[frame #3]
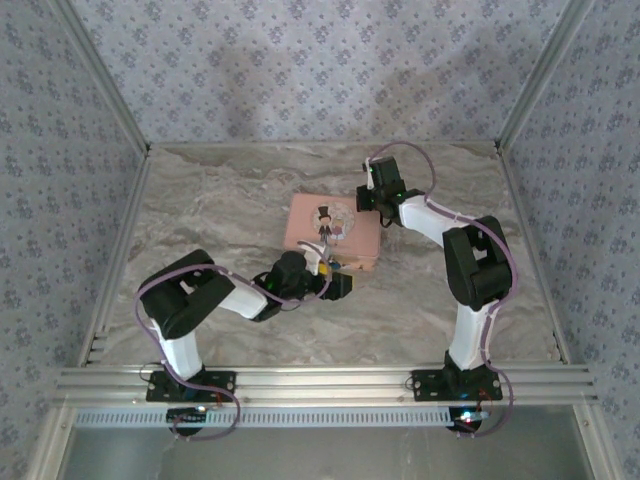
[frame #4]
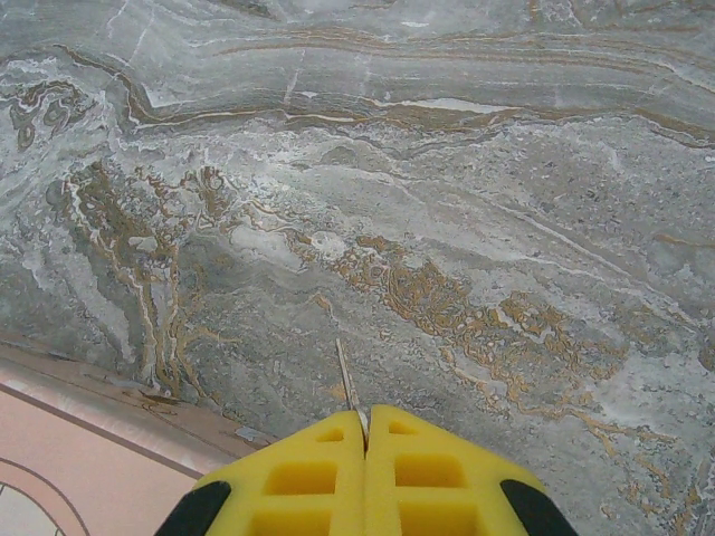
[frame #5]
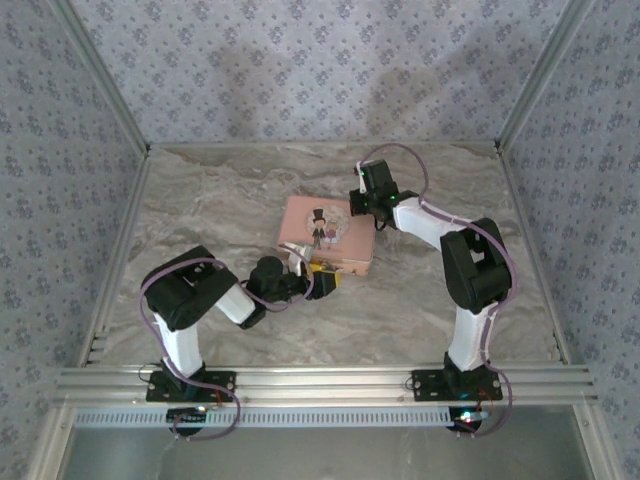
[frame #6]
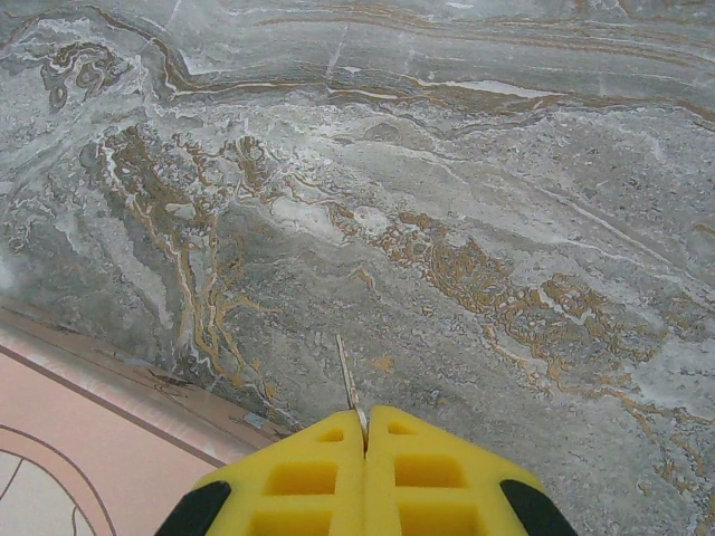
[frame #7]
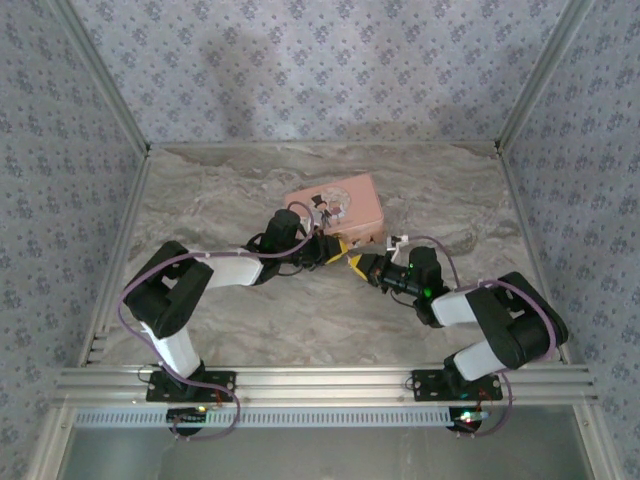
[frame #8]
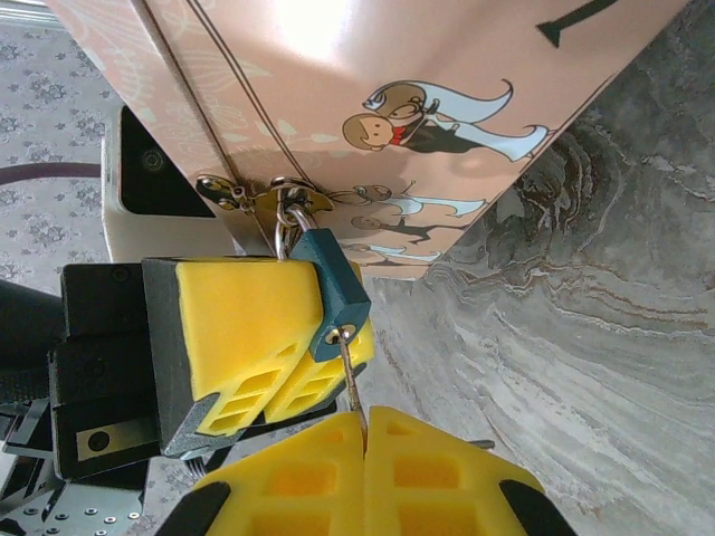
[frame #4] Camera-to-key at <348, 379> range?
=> 17.7 centimeters
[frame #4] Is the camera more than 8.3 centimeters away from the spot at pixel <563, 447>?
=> Yes
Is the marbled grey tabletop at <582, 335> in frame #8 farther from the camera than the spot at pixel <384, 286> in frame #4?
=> No
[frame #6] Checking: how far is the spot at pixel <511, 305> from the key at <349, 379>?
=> 7.4 centimeters
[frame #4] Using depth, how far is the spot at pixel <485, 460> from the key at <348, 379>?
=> 11.2 centimeters
